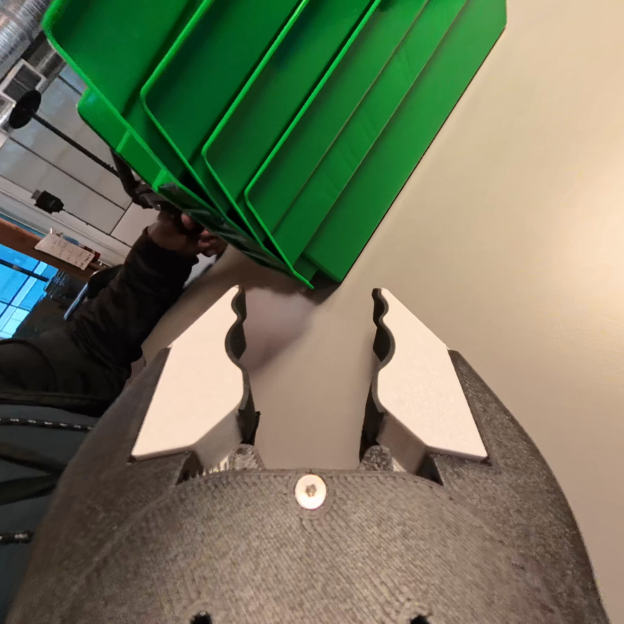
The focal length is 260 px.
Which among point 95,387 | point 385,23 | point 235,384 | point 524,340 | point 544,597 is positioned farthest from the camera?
point 95,387

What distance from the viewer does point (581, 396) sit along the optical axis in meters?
0.10

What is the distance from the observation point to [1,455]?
0.848ft

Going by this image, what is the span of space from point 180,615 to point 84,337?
1.739 ft

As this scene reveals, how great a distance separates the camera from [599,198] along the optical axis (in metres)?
0.12

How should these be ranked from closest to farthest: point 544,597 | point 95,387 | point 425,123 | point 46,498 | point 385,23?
point 544,597 → point 385,23 → point 425,123 → point 46,498 → point 95,387

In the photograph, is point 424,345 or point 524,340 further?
point 524,340

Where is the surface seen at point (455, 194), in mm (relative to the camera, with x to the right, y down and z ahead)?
(98, -80, 178)

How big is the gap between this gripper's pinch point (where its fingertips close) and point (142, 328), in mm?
419

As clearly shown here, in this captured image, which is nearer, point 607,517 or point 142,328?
point 607,517

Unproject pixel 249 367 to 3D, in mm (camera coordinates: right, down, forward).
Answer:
(-57, 50, 239)

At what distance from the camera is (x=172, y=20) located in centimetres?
10.1

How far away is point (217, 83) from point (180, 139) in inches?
1.17

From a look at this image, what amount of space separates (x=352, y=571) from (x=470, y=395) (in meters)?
0.06

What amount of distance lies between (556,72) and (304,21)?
0.17m

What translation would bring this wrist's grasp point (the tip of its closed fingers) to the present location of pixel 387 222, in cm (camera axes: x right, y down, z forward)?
(6.2, -5.6, 5.5)

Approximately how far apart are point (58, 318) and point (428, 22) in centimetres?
542.9

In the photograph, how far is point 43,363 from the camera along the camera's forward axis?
0.38 m

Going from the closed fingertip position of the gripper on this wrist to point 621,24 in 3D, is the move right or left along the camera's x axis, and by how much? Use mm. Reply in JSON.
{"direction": "right", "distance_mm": 186}

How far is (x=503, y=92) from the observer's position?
192 mm

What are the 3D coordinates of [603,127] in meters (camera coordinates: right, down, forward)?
(0.152, -0.096, 0.137)

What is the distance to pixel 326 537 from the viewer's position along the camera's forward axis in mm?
45

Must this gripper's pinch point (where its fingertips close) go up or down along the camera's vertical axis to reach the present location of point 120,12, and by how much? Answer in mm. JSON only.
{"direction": "up", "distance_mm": 91}

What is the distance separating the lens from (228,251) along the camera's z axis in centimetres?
40.4

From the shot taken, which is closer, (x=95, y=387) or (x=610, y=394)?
(x=610, y=394)

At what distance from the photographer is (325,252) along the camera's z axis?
0.19m

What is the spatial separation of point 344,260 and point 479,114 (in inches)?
5.82
